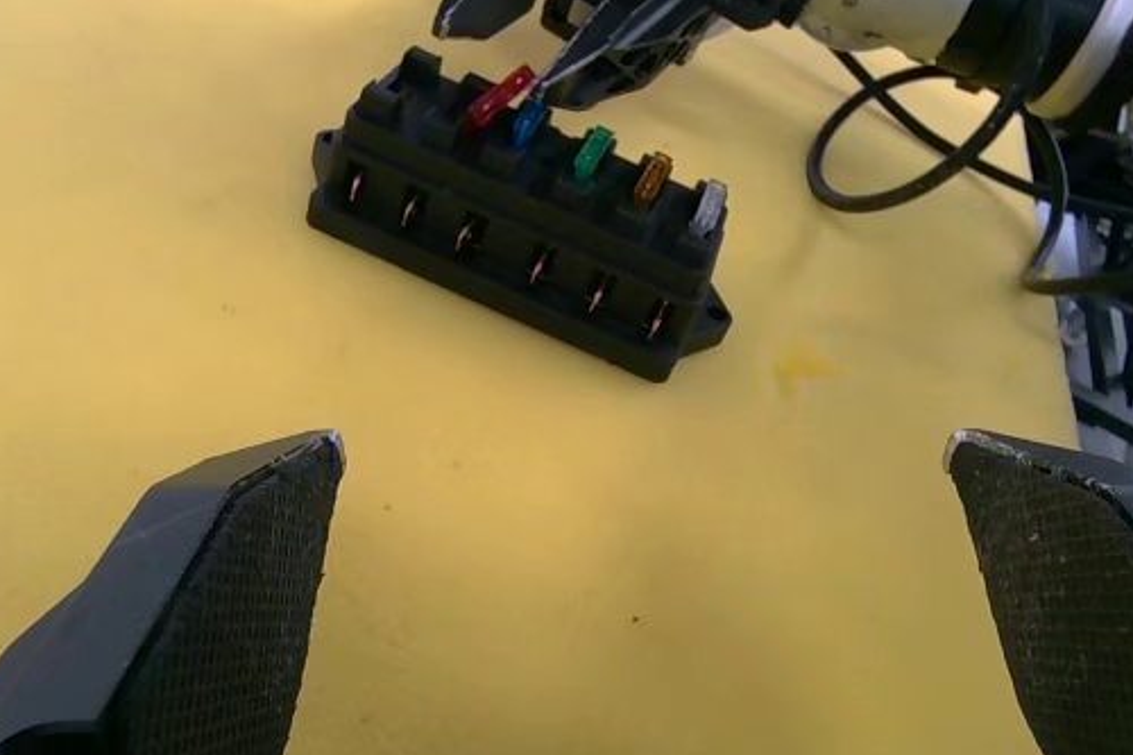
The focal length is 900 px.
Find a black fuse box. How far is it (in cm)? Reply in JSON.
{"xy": [488, 216], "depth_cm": 21.1}
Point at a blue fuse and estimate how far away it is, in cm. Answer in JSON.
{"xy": [533, 114], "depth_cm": 21.6}
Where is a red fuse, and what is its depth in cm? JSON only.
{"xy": [483, 109], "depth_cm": 21.1}
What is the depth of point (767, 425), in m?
0.226
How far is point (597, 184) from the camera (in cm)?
21.3
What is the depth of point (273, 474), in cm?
8.4
